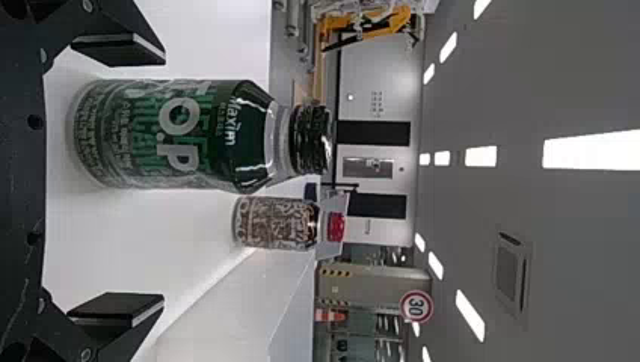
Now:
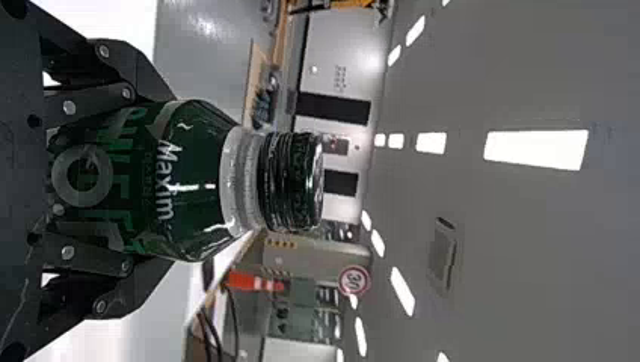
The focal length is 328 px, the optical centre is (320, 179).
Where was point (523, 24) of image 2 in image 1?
[565, 27]
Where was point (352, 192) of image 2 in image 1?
[401, 215]
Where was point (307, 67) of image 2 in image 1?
[343, 97]
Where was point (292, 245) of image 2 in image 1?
[347, 273]
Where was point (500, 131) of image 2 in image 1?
[558, 138]
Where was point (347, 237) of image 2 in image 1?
[401, 261]
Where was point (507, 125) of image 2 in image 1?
[564, 132]
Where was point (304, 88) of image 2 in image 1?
[342, 116]
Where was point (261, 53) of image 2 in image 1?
[302, 91]
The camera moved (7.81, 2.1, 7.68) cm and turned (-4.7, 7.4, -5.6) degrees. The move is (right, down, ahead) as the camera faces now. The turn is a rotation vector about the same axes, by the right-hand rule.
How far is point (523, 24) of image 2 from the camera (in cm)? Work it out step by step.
In image 1: (565, 27)
Lens distortion: small
With the camera's turn undone = (565, 27) rotated by (4.7, -7.4, 5.6) degrees = (526, 30)
Parallax in y = 30 - 24 = 6 px, too small to triangulate
Estimated depth ≈ 273.6 cm
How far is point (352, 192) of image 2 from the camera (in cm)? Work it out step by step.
In image 1: (401, 215)
Lens distortion: small
With the camera's turn undone = (401, 215) rotated by (4.7, -7.4, 5.6) degrees = (354, 193)
Parallax in x = 354 - 352 = 2 px, too small to triangulate
Estimated depth ≈ 747.7 cm
